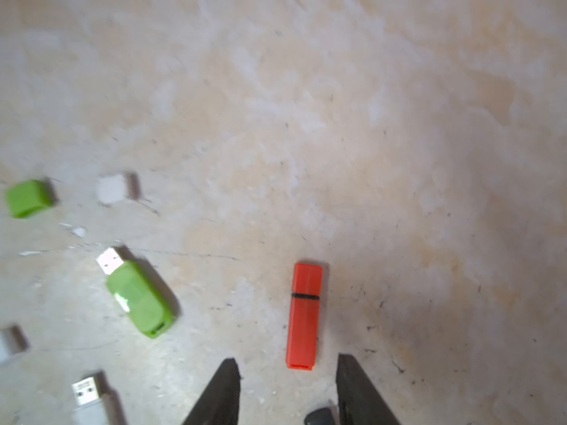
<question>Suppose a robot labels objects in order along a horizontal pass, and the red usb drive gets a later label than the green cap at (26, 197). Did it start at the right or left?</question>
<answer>left</answer>
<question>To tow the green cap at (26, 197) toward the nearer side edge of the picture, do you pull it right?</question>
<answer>no</answer>
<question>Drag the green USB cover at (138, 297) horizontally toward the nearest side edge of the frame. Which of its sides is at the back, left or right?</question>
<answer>right</answer>
